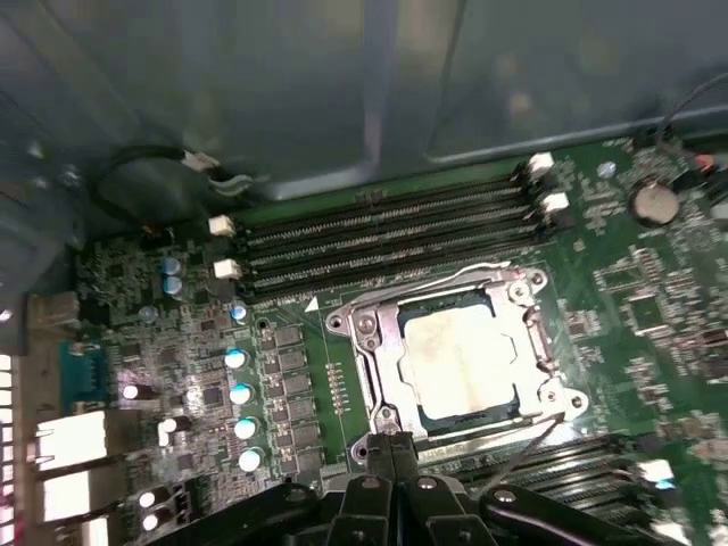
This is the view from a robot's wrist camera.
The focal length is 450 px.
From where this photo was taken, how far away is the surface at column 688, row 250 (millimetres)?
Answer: 212 millimetres
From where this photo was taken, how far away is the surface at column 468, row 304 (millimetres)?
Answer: 202 millimetres
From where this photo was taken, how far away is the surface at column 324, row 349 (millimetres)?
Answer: 198 millimetres
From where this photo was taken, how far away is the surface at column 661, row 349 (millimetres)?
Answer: 200 millimetres
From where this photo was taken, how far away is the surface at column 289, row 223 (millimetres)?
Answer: 210 millimetres
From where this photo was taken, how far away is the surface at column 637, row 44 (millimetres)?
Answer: 164 millimetres
